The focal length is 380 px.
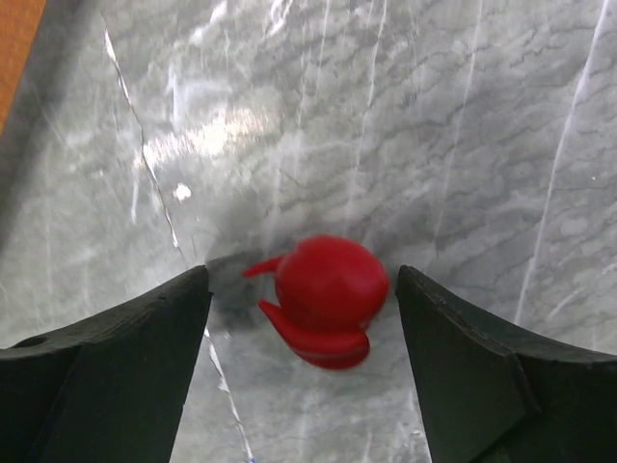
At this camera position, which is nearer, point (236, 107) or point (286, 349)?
point (236, 107)

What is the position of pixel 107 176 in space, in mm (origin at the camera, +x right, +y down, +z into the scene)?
(-80, -21, 144)

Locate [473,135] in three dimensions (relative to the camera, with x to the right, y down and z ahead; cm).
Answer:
(5.8, -3.5, 13.9)

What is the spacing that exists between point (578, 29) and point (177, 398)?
182mm

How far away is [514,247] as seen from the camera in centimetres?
14.8

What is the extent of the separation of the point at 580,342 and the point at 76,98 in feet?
0.726

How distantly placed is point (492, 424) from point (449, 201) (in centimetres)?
9.1

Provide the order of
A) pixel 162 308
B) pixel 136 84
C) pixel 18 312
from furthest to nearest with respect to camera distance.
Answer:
pixel 18 312 > pixel 136 84 > pixel 162 308

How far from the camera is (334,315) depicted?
0.112 meters

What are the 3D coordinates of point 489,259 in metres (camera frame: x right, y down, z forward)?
(0.069, 0.012, 0.149)

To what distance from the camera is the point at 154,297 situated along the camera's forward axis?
4.24 inches

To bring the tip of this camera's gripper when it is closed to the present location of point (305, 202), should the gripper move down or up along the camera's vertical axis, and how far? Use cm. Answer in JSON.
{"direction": "up", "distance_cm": 2.9}

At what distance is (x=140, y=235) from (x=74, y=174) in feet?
0.110

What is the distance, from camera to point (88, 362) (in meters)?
0.071

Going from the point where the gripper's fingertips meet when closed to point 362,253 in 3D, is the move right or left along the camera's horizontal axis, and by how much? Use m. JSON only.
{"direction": "right", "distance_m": 0.020}

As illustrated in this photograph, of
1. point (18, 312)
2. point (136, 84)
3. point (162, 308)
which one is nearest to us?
point (162, 308)

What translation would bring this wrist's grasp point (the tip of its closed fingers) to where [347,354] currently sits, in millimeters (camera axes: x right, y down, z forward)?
(15, 20, -33)

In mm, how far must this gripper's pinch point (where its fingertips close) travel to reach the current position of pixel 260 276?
17

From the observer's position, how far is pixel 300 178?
5.65 inches

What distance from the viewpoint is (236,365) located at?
6.34 inches

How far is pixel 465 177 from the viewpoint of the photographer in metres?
0.142

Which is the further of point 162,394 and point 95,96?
point 95,96

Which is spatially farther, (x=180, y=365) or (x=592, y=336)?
(x=592, y=336)

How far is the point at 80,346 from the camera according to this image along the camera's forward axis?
0.072 metres

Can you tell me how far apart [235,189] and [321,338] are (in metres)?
0.065

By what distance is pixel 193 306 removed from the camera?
129 mm

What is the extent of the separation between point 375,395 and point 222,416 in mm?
68
